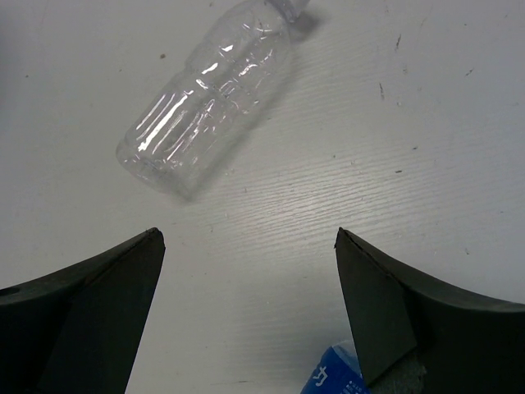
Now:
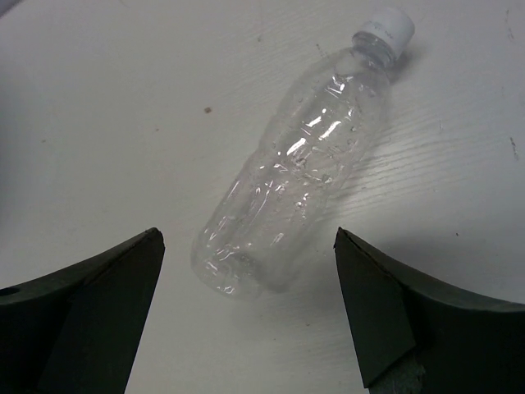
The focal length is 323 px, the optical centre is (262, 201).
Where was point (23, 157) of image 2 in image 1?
[7, 88]
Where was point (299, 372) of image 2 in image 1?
[195, 273]
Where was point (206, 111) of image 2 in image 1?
[161, 56]
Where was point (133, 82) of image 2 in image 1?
[109, 33]
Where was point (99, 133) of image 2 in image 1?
[74, 71]
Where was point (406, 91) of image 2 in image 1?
[310, 47]
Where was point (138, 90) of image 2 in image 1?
[112, 39]
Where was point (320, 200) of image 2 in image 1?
[234, 128]
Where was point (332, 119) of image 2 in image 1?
[249, 61]
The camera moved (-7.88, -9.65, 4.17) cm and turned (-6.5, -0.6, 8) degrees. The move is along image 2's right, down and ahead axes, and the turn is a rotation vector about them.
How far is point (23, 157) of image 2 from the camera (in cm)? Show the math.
In image 1: (7, 88)
Lens distortion: small
With the camera's turn undone = (7, 88) rotated by (6.5, 0.6, -8) degrees = (-14, 85)
Shift in y = 85 - 157 = -72 px
Pixels from centre = 85 - 201 = -116 px
Depth = (focal length * move down - pixels from centre * move ahead) / shift = (323 * (-9.65) - (-116) * 4.17) / (-72) = (-3116.95 - (-483.72)) / (-72) = -2633.23 / (-72) = 36.6 cm
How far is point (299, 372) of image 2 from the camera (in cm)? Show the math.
In image 1: (195, 273)
Lens distortion: small
With the camera's turn undone = (195, 273) rotated by (6.5, 0.6, -8) degrees = (208, 243)
Shift in y = 243 - 372 = -129 px
Pixels from centre = 243 - 201 = 42 px
Depth = (focal length * move down - pixels from centre * move ahead) / shift = (323 * (-9.65) - 42 * 4.17) / (-129) = (-3116.95 - 175.14) / (-129) = -3292.09 / (-129) = 25.5 cm
